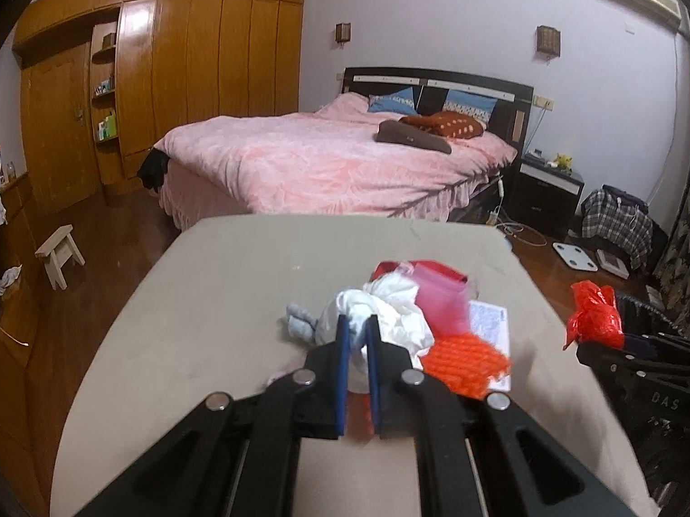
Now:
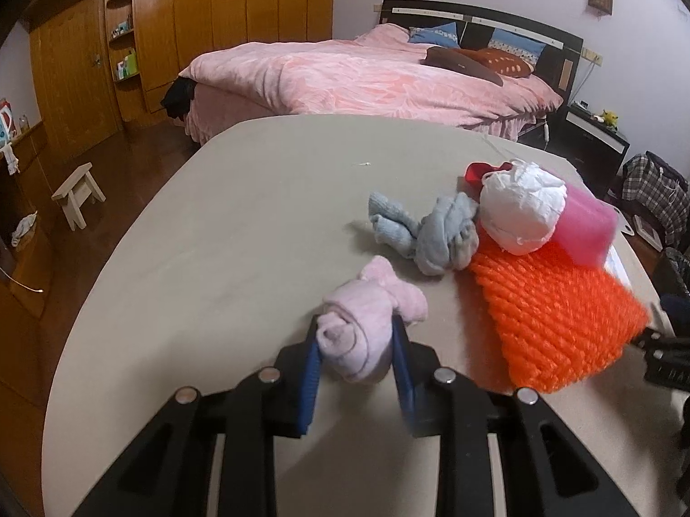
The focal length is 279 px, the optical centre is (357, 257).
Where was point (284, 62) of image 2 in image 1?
[243, 154]
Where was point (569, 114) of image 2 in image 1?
[523, 166]
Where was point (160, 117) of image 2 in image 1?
[137, 184]
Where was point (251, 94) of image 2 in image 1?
[216, 182]
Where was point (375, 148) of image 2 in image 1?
[308, 250]
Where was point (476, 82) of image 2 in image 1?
[423, 155]
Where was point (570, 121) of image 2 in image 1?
[524, 172]
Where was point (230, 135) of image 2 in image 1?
[196, 234]
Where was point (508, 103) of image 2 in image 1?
[456, 170]
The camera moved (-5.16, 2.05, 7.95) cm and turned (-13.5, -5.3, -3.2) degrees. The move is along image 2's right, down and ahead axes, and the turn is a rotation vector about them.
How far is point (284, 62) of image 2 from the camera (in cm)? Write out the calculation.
In image 1: (243, 154)
Lens distortion: too large to triangulate
Estimated depth ≈ 54.0 cm
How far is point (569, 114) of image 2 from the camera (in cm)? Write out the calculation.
In image 1: (523, 166)
Lens distortion: too large to triangulate
Estimated depth ≈ 123.8 cm
